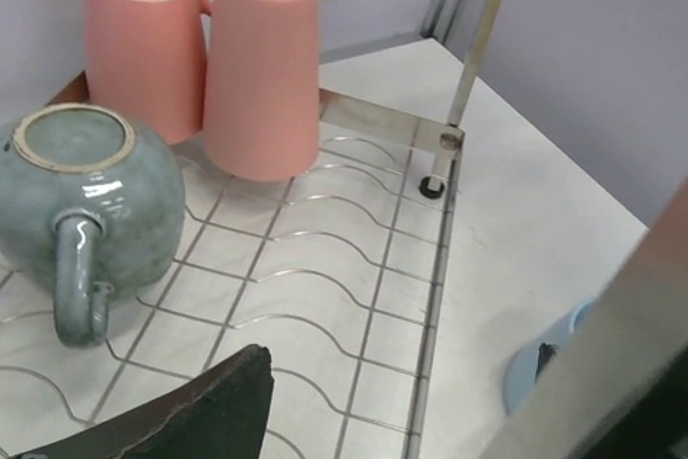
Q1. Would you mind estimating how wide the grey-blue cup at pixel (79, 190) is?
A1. about 9.2 cm

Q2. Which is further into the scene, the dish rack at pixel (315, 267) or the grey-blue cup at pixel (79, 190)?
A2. the dish rack

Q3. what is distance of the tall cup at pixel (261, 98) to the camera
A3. about 37.0 cm

